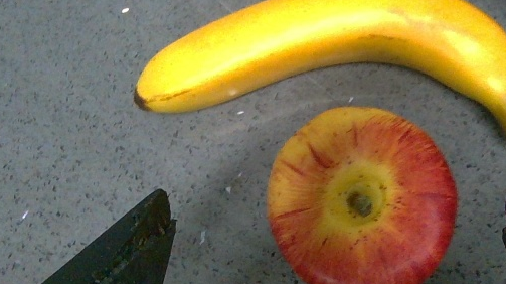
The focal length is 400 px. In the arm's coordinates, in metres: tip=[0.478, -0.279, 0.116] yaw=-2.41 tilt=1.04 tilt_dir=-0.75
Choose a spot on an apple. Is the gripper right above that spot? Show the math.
Apple: pixel (361, 191)
Where the gripper would land: (332, 223)
Offset right in the picture ≈ 0.009 m
Offset up in the picture ≈ 0.010 m
Picture right, in the arm's axes = (cos(yaw), sin(yaw)) = (cos(-2.41), sin(-2.41)) = (-0.744, -0.668)
Picture up, in the arm's axes = (-sin(yaw), cos(yaw)) = (0.668, -0.744)
Move = offset right * picture right + offset up * picture up = 0.009 * (-0.744, -0.668) + 0.010 * (0.668, -0.744) = (0.000, -0.013) m
Goal = tip + move = (0.478, -0.279) + (0.000, -0.013) = (0.478, -0.292) m
Length of the move = sqrt(0.000^2 + (-0.013)^2) = 0.013 m
Lined up (within 0.02 m)? 0.013 < 0.02, so yes
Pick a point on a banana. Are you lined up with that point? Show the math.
Banana: pixel (408, 23)
Where the gripper would land: (332, 223)
Offset right in the picture ≈ 0.037 m
Offset up in the picture ≈ 0.093 m
Picture right, in the arm's axes = (cos(yaw), sin(yaw)) = (cos(-2.41), sin(-2.41)) = (-0.744, -0.668)
Picture up, in the arm's axes = (-sin(yaw), cos(yaw)) = (0.668, -0.744)
Move = offset right * picture right + offset up * picture up = 0.037 * (-0.744, -0.668) + 0.093 * (0.668, -0.744) = (0.035, -0.094) m
Goal = tip + move = (0.478, -0.279) + (0.035, -0.094) = (0.513, -0.373) m
Length of the move = sqrt(0.035^2 + (-0.094)^2) = 0.100 m
Lined up (within 0.02 m)? 0.100 >= 0.02, so no
